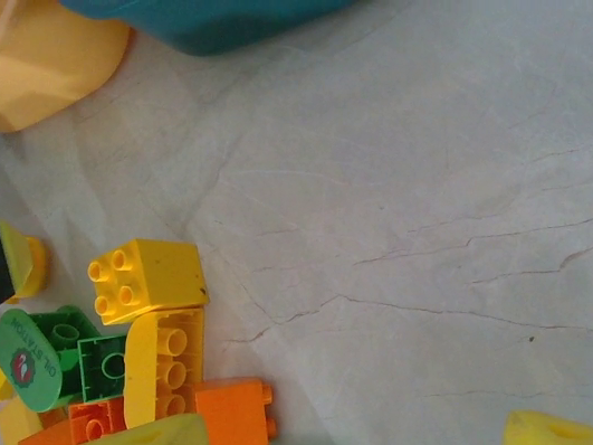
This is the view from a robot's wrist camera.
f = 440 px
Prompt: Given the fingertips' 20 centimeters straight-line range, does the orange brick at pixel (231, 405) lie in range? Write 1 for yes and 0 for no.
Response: 1

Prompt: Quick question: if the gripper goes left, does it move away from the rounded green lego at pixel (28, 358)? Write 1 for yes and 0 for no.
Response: 0

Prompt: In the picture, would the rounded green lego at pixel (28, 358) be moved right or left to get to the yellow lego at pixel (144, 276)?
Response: right

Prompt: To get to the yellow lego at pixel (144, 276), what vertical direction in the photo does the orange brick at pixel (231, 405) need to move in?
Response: up

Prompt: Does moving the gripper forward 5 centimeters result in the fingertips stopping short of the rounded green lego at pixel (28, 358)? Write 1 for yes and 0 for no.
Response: 1

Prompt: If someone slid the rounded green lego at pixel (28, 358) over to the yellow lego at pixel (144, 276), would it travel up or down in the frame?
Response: up

